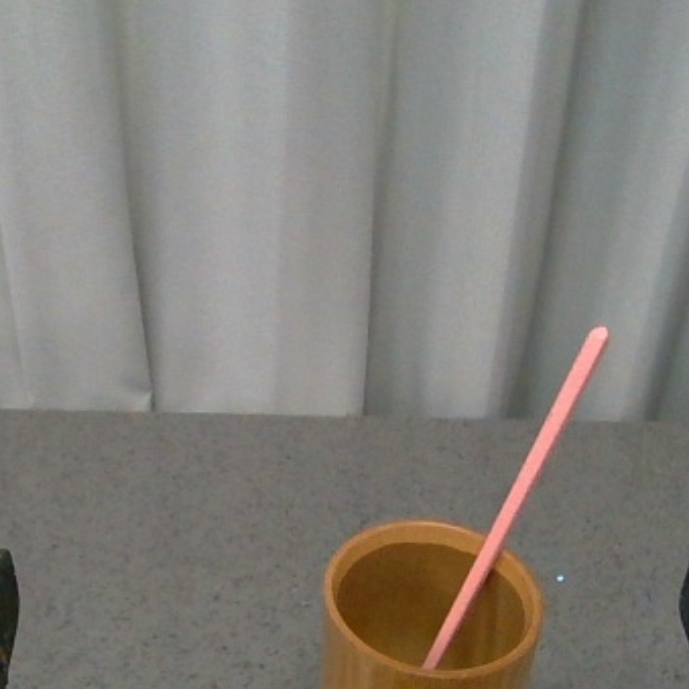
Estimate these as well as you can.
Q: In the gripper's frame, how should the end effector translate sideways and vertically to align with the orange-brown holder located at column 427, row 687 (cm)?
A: The in-plane displacement from the gripper axis to the orange-brown holder located at column 427, row 687 amounts to 4.8 centimeters to the right and 16.2 centimeters down.
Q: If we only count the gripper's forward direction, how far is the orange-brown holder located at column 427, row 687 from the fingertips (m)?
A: Looks like 0.116 meters.
